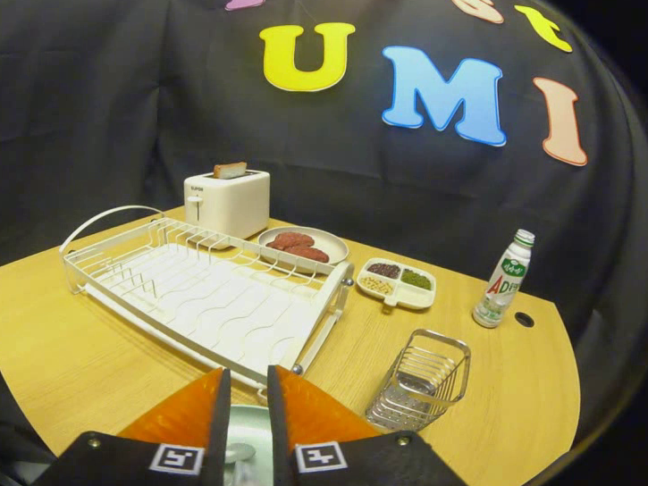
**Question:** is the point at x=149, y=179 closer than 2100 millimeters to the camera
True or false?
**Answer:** true

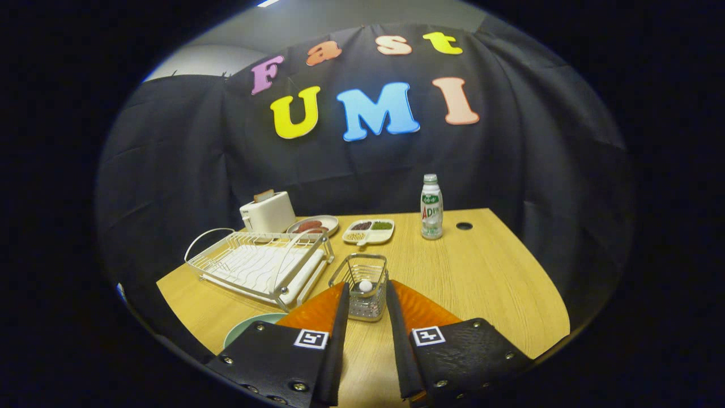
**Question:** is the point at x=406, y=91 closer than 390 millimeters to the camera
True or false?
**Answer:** false

